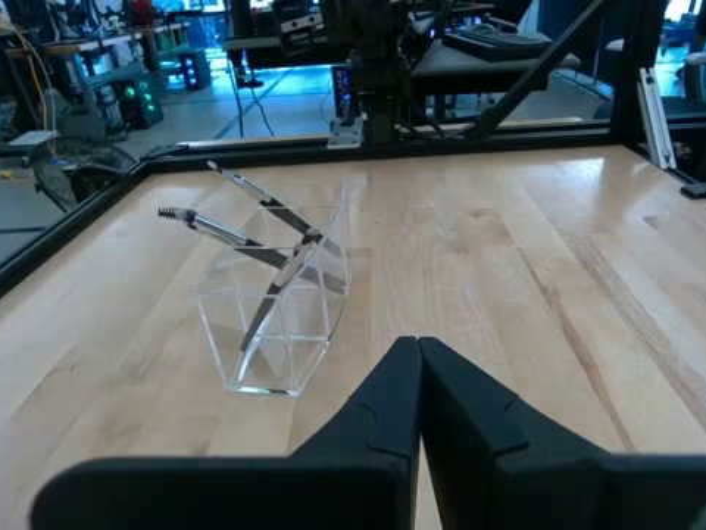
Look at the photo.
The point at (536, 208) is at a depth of 54.3 centimeters.
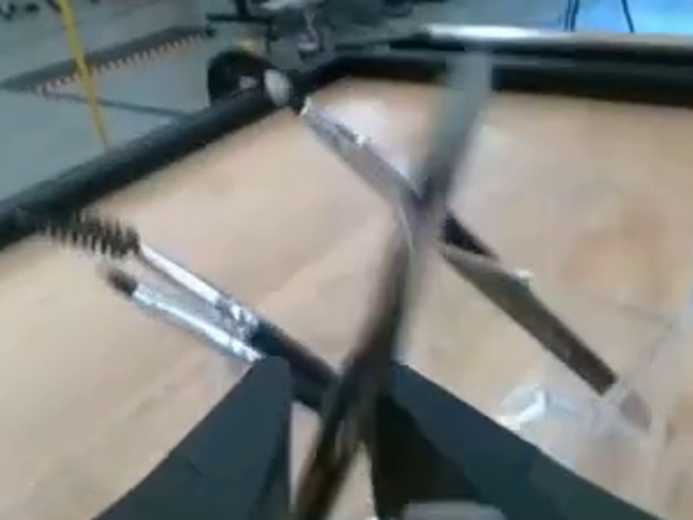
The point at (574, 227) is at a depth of 37.6 centimeters.
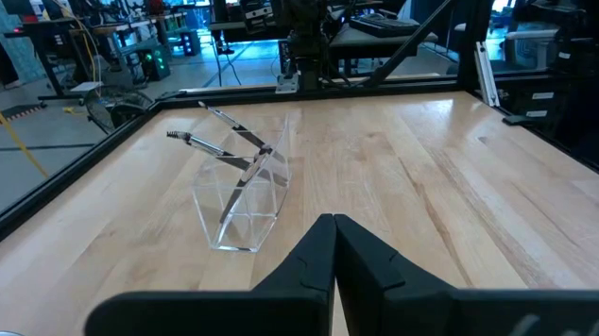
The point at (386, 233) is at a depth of 32.9 centimeters.
